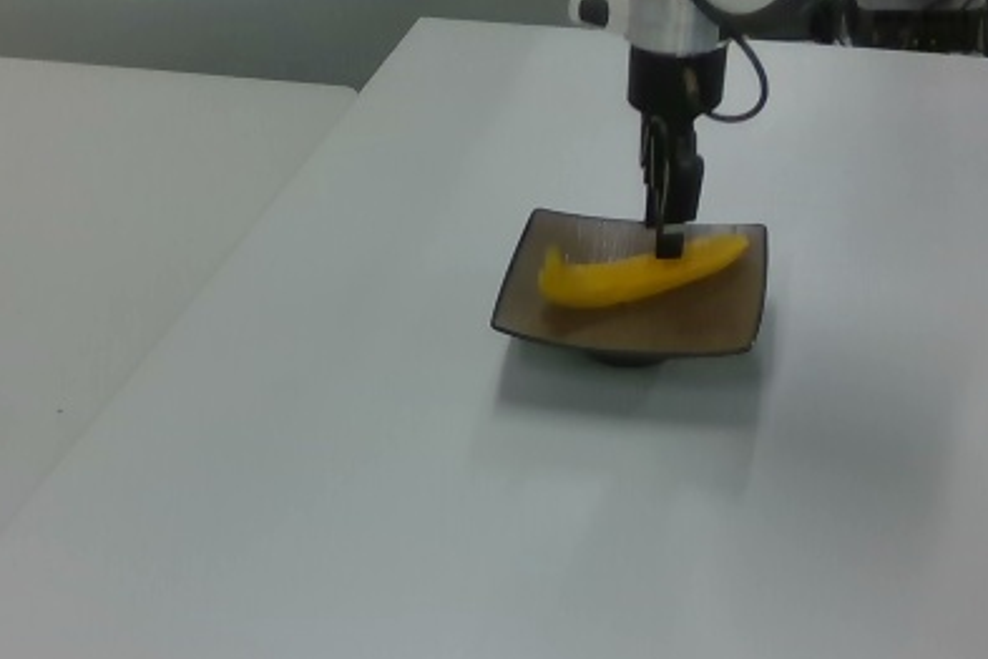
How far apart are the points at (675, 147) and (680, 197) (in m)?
0.040
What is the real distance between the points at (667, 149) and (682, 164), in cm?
2.9
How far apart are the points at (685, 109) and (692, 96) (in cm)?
1.1
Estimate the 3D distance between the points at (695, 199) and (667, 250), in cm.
6.2
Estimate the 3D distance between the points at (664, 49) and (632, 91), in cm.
5.7
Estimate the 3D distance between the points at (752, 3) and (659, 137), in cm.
21.7
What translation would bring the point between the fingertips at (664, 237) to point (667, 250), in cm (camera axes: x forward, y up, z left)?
-3.7, -1.5, 0.6
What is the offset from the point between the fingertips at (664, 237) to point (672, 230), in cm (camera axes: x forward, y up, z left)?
-4.5, 0.0, 0.4
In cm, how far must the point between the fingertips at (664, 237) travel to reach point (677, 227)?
4.7
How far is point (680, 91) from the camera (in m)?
1.187
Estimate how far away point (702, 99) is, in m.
1.194
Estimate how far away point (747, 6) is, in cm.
102.1
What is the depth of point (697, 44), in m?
1.158
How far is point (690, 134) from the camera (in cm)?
120.5
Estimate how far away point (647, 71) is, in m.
1.191
